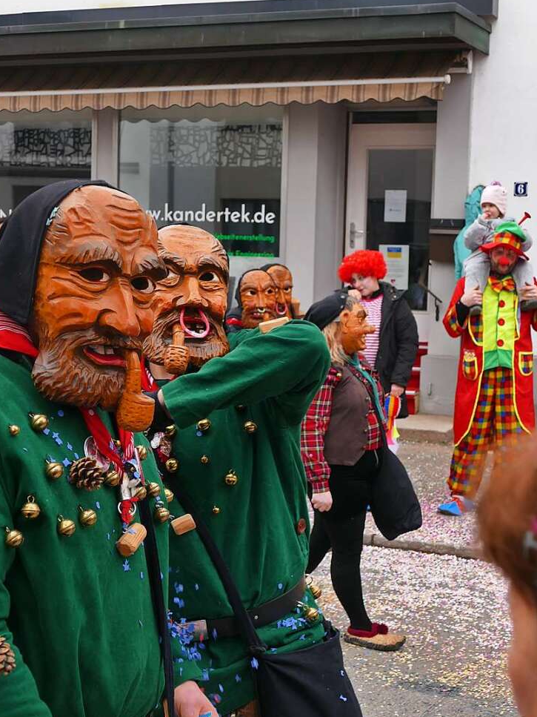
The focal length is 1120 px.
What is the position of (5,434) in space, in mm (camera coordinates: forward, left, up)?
(1907, 449, -130)

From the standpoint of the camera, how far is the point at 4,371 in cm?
203

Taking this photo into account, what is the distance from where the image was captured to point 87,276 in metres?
2.14

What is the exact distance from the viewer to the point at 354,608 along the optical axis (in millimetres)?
5498

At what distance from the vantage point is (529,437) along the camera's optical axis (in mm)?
1168

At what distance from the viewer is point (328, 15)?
10.2m

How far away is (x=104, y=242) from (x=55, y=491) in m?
0.50

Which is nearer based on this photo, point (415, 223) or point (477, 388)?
point (477, 388)

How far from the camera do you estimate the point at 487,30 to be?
1062 cm

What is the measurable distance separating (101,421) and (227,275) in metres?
1.11

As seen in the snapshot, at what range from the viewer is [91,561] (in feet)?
6.52

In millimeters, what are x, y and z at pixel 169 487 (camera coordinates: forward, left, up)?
(2831, 250, -327)

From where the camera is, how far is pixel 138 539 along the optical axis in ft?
6.88

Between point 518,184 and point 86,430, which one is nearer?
point 86,430

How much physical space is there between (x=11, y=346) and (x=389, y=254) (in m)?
9.88

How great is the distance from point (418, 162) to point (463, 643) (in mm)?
6930

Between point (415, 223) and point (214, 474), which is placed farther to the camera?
point (415, 223)

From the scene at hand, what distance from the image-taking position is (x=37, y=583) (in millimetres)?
1912

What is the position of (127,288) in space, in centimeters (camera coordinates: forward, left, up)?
(219, 28, 14)

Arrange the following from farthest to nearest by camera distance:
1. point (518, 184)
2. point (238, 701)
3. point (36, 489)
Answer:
point (518, 184)
point (238, 701)
point (36, 489)

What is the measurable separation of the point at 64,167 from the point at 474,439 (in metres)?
6.77

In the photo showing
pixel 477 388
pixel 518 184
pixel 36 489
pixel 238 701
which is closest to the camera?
pixel 36 489

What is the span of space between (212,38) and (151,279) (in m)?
8.93
